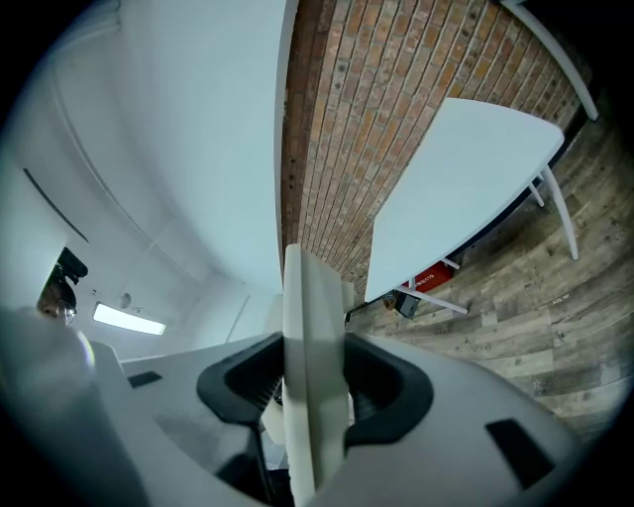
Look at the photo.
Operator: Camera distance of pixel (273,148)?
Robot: Depth: 24.8 in.
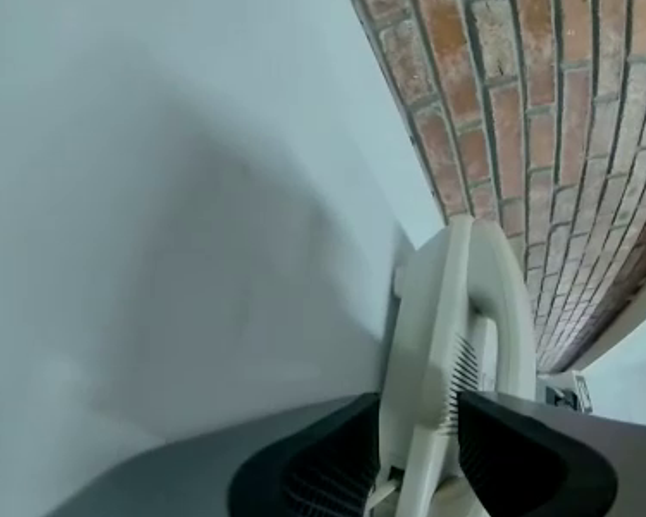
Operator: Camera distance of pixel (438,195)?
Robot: Depth: 17.4 in.
